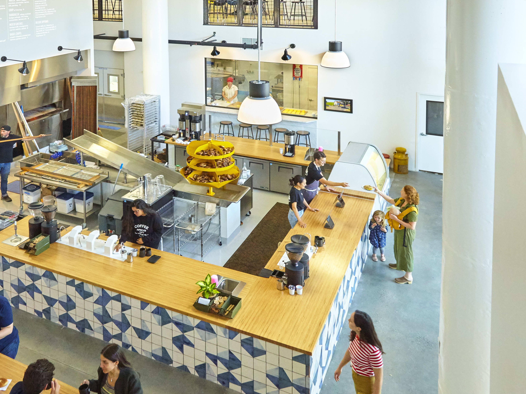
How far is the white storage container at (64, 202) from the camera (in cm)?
877.3
